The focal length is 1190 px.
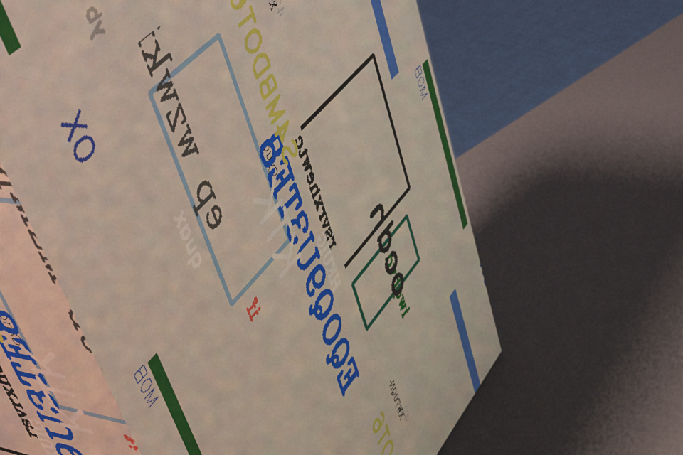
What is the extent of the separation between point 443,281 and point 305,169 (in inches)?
3.61

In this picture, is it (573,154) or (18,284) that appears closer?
(18,284)

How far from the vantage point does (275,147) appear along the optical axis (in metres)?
0.314

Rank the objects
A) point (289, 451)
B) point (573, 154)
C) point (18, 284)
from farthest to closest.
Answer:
point (573, 154) → point (289, 451) → point (18, 284)

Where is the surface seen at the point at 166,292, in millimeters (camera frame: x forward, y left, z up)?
(282, 42, -15)

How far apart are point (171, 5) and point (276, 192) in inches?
2.46

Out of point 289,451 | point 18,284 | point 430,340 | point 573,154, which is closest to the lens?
point 18,284

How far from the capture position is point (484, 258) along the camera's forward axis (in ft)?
1.625

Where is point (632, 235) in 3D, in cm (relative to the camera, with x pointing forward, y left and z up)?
(48.2, -11.8, -0.3)

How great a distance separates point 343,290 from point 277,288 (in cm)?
3.3

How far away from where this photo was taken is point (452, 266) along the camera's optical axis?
403 mm

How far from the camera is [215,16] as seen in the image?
0.947 feet

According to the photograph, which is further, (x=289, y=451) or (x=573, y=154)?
(x=573, y=154)

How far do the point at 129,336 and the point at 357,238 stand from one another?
9.7cm

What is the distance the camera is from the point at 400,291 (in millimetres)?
375

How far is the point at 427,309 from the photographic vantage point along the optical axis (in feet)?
1.284

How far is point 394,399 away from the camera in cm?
37.8

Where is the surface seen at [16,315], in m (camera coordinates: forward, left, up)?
(0.271, 0.074, -0.020)

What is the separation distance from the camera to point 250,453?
0.316 metres

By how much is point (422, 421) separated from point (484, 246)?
0.126 meters

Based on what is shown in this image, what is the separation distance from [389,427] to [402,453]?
1.4cm

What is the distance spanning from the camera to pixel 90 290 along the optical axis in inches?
10.29

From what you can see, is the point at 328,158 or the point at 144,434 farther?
the point at 328,158
